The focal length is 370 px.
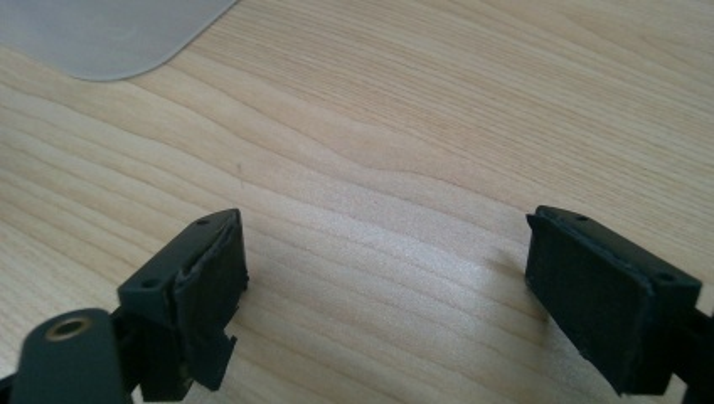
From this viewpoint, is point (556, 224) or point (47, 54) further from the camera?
point (47, 54)

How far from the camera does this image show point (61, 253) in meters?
0.106

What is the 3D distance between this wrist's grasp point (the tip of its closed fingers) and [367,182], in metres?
0.016

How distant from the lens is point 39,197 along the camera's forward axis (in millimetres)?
114

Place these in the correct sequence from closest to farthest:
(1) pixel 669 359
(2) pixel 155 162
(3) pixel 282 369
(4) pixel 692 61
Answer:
(1) pixel 669 359 → (3) pixel 282 369 → (2) pixel 155 162 → (4) pixel 692 61

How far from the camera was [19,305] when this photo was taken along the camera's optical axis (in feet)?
0.323

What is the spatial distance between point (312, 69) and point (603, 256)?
0.116 m

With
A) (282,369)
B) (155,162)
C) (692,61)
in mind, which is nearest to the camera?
(282,369)

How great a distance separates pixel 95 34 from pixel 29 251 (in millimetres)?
98

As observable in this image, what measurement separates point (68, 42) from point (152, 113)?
0.060 meters

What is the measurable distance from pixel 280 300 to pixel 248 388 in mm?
22

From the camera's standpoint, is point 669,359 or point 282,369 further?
point 282,369

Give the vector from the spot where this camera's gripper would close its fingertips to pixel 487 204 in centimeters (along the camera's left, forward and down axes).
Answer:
(-3.2, 0.1, -0.8)

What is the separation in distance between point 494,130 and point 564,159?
0.025 meters

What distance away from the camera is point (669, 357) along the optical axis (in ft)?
0.198

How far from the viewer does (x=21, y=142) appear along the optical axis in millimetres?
125

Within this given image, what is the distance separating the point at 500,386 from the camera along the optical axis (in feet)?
0.294

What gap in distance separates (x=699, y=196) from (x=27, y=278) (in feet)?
0.668

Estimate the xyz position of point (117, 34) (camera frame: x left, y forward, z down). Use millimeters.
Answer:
(100, 153, -71)

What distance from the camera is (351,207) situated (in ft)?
0.371

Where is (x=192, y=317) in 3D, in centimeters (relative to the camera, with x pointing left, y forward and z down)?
(2.8, 6.3, 2.0)

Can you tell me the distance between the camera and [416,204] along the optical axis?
0.114 m

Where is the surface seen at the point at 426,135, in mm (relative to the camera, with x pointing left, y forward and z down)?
(-25, 127, -23)

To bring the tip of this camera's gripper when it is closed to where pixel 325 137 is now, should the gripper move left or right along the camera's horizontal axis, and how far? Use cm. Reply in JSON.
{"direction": "left", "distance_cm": 1.9}

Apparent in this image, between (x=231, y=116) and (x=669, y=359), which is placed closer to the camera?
(x=669, y=359)

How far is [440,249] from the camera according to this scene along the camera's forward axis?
0.107 m

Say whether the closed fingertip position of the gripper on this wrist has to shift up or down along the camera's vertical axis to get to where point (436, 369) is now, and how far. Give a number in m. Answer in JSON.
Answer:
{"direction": "down", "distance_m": 0.033}
